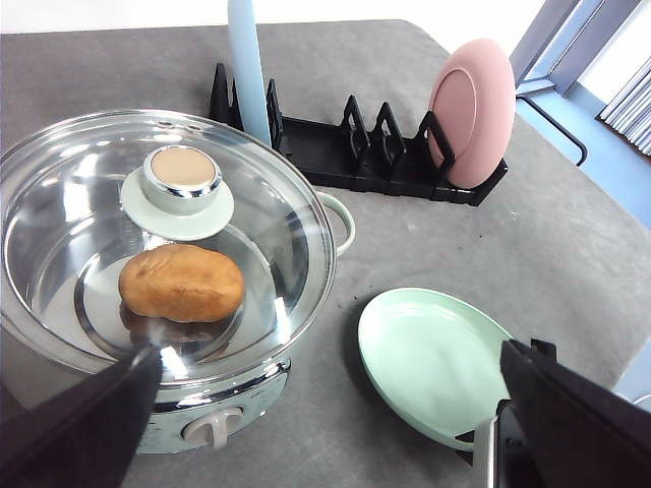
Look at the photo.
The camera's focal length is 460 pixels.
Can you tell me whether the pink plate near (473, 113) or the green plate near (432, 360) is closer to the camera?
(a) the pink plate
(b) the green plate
b
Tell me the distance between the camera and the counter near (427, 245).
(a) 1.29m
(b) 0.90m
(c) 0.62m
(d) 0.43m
c
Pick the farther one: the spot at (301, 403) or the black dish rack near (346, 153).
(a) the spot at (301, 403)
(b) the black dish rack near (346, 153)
b
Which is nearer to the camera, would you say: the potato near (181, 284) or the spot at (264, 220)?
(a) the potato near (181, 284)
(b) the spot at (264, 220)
a
